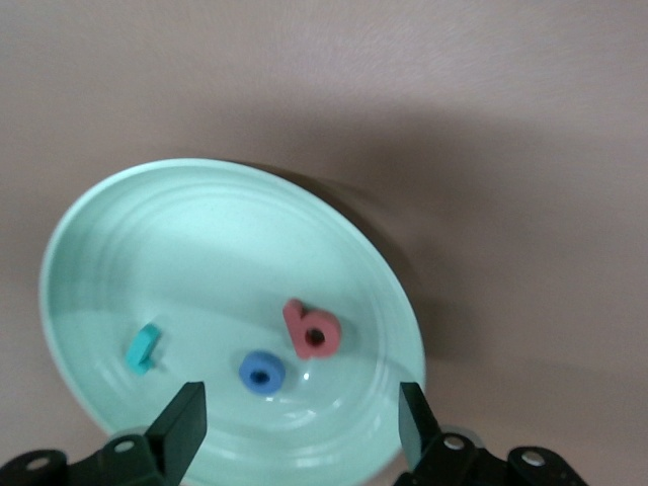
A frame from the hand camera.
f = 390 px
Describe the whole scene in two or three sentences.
A pale mint-green dish rests on a plain beige-brown surface, casting a soft shadow to its right. Three small pieces lie in it: a red one shaped like a letter, a blue ring-like one and a thin teal one. Two black gripper fingers reach in from the bottom of the view.
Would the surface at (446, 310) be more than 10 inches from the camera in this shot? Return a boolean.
false
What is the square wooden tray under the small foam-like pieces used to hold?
It's a round plastic-looking dish, not a square wooden tray.
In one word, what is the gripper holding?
Nothing
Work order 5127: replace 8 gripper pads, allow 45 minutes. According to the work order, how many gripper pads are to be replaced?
8 gripper pads
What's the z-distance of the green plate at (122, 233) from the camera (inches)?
approximately 7.6 inches
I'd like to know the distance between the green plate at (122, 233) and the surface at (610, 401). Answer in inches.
approximately 10.0 inches
